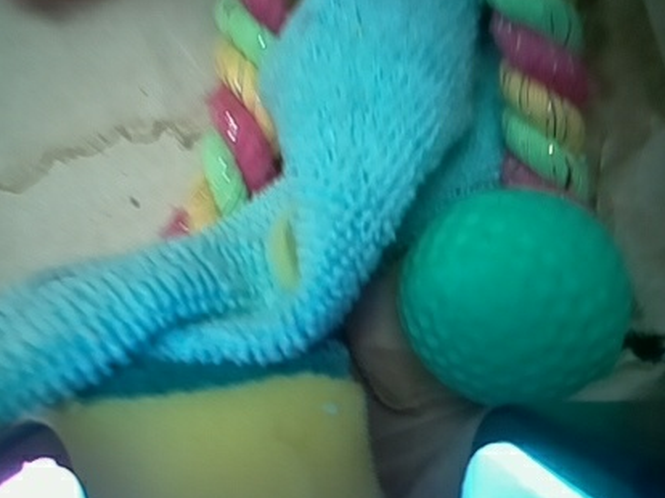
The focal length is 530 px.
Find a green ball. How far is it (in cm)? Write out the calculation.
Position in the image: (516, 294)
Opposite edges: (400, 297), (632, 297)
Size in the image = 632 - 400 = 232 px
Real size: about 3.6 cm
Depth = focal length * real size / size in the image = 530 * 3.6 / 232 = 8.2 cm
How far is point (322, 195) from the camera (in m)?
0.09
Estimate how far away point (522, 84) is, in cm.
10.2
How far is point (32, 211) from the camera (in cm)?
13.0
